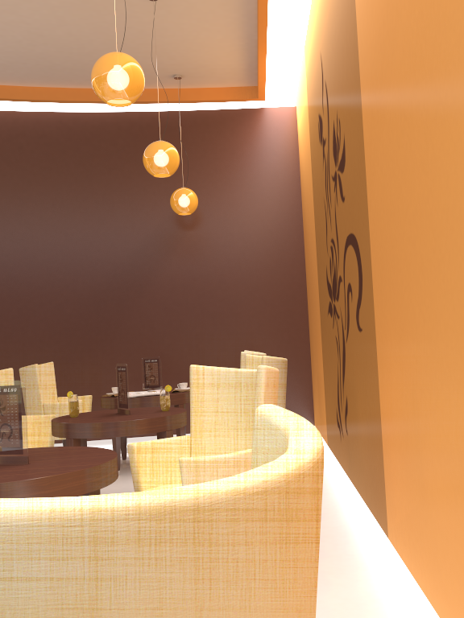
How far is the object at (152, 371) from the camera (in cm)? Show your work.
Endpoints: (151, 358), (152, 389)
Physical span ~ 29.1 cm
Apparent span = sqrt((152 - 151)**2 + (389 - 358)**2) = 31 px
Focal length ~ 710 px
Depth = focal length * physical span / apparent span = 710 * 29.1 / 31 = 666.5 cm
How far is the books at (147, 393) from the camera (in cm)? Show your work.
Endpoints: (127, 395), (161, 391)
Physical span ~ 30.5 cm
Apparent span = sqrt((161 - 127)**2 + (395 - 391)**2) = 34 px
Depth = focal length * physical span / apparent span = 710 * 30.5 / 34 = 636.9 cm
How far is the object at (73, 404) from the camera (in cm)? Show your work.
Endpoints: (71, 391), (73, 417)
Physical span ~ 17.6 cm
Apparent span = sqrt((73 - 71)**2 + (417 - 391)**2) = 26 px
Depth = focal length * physical span / apparent span = 710 * 17.6 / 26 = 480.6 cm
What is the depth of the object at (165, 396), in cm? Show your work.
Endpoints: (166, 384), (164, 411)
Physical span ~ 17.9 cm
Apparent span = sqrt((166 - 164)**2 + (411 - 384)**2) = 27 px
Depth = focal length * physical span / apparent span = 710 * 17.9 / 27 = 470.7 cm
